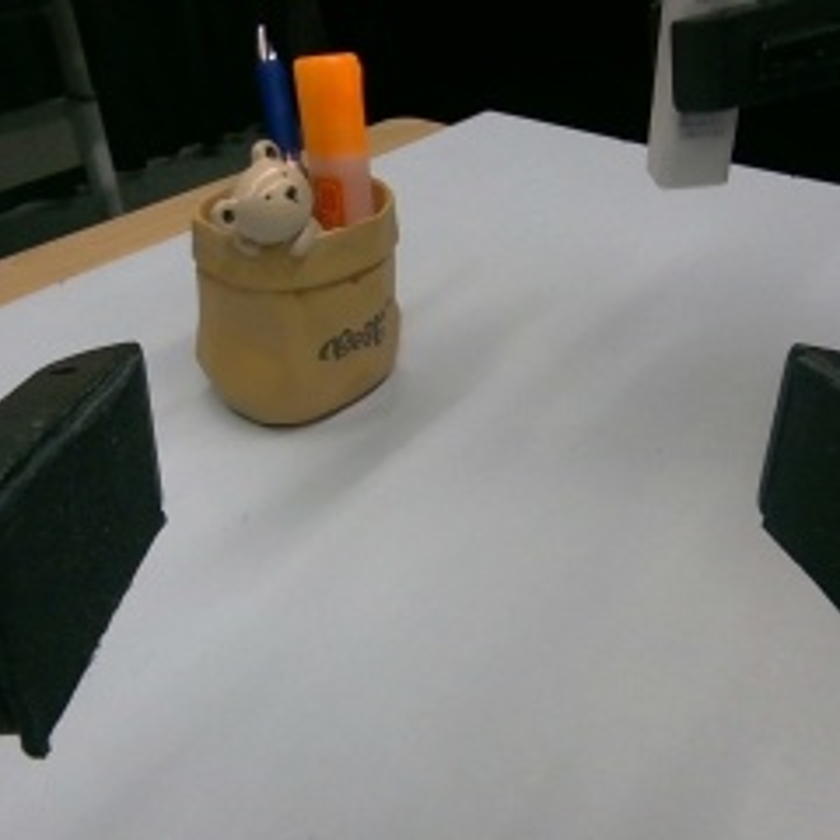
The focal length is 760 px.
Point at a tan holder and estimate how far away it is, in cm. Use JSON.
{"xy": [299, 313], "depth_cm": 27.5}
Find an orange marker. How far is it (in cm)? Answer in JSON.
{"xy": [327, 75], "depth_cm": 27.9}
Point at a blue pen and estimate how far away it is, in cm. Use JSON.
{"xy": [278, 113], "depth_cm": 30.4}
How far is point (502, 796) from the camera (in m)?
0.186
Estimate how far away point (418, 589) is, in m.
0.238
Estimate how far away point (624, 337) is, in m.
0.356
